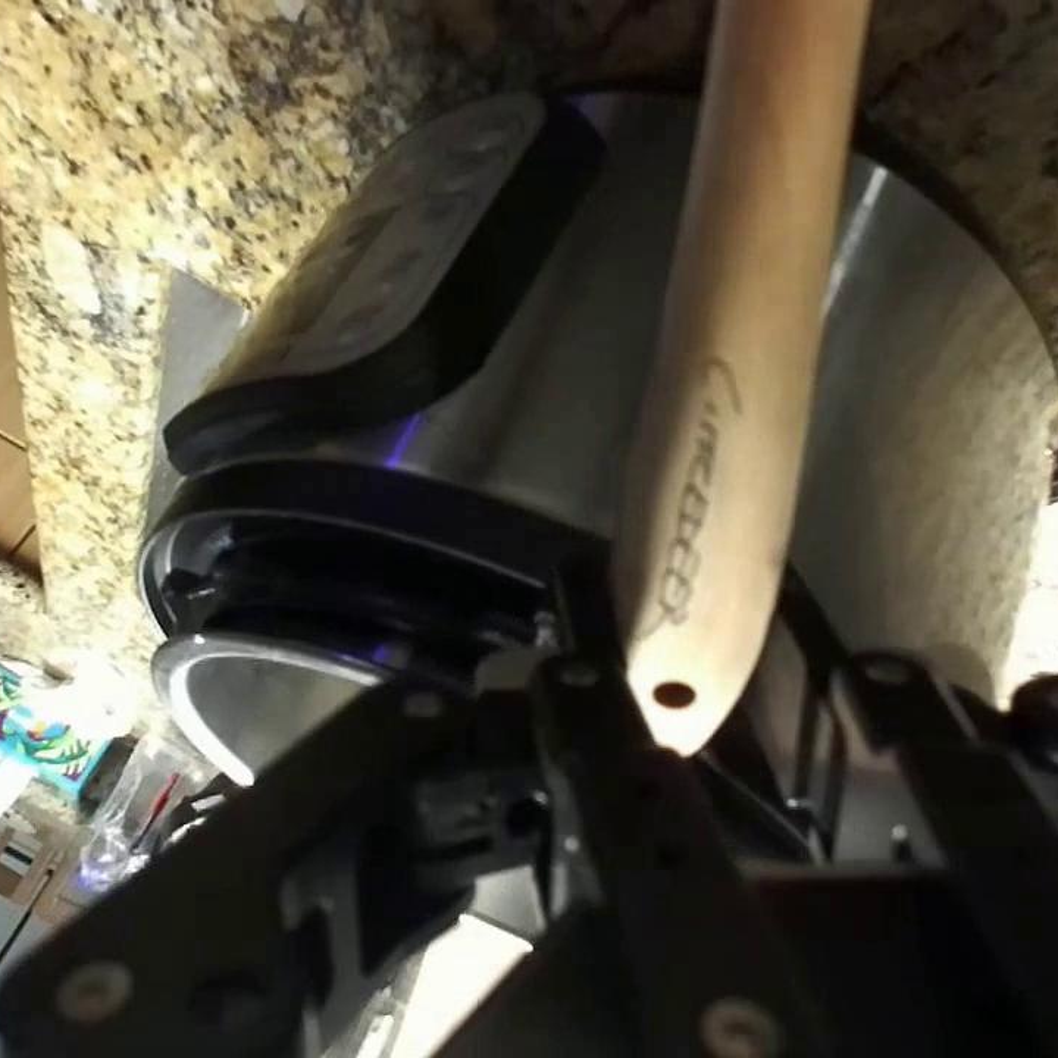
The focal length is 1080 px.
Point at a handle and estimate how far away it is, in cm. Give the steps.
Position in the image: (742, 338)
Edges: (655, 357), (814, 384)
Apparent size = sqrt((814 - 655)^2 + (384 - 357)^2) = 161 px
Actual size ≈ 2.2 cm
Depth = focal length * actual size / apparent size = 1080 * 2.2 / 161 = 14.8 cm
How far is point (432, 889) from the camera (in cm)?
12.2
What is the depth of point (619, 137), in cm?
27.5
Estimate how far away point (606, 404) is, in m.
0.23
